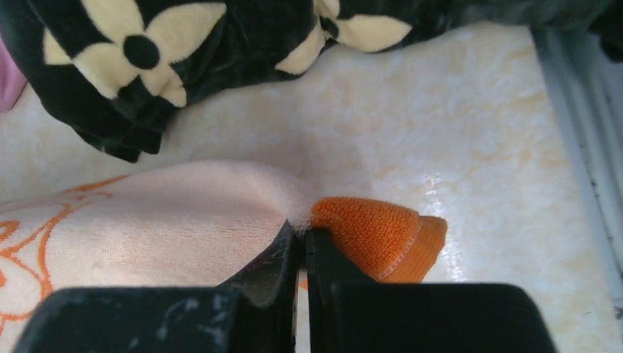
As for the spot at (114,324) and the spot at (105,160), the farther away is the spot at (105,160).
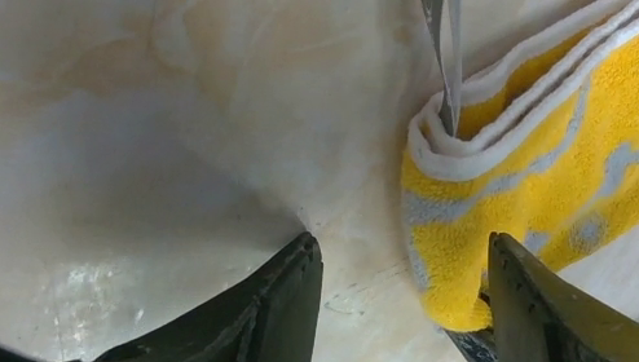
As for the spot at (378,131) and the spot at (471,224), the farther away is the spot at (471,224).
